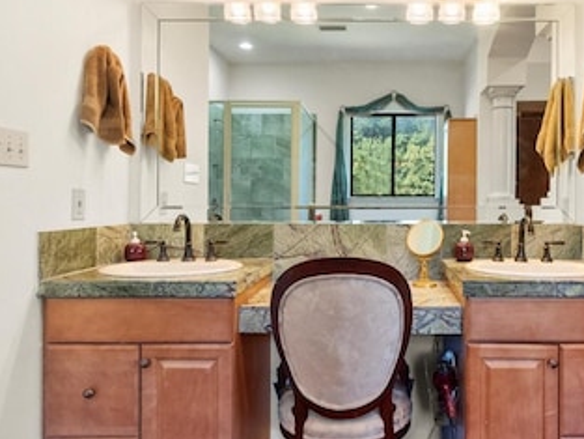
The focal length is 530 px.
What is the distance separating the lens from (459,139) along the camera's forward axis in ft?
7.20

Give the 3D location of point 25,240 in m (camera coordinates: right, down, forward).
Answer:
(-0.76, 0.06, 1.71)

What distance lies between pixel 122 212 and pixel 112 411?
2.83 feet

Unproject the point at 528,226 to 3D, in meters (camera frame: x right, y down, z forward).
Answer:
(0.99, 0.03, 2.06)

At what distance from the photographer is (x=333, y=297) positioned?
1.55m

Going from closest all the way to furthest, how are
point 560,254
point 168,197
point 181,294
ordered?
point 181,294
point 560,254
point 168,197

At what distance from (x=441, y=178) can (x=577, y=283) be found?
2.73ft

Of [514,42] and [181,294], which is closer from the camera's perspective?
[181,294]

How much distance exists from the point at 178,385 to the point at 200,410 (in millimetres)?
101

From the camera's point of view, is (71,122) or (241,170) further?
(241,170)

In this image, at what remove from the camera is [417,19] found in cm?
213

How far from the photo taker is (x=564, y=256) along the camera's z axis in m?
2.05

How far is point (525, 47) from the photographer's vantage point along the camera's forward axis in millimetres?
2116

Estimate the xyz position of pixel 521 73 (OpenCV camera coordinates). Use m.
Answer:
(0.99, -0.63, 2.13)

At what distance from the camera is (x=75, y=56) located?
6.41ft

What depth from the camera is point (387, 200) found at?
87.8 inches

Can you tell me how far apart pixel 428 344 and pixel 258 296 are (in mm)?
753

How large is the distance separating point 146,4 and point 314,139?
89 centimetres

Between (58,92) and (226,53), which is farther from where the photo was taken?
(226,53)

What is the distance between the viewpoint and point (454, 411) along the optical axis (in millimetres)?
1714

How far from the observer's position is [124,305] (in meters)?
1.73

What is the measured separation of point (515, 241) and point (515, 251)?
0.13 feet

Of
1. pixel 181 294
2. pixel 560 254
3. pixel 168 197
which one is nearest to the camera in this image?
pixel 181 294
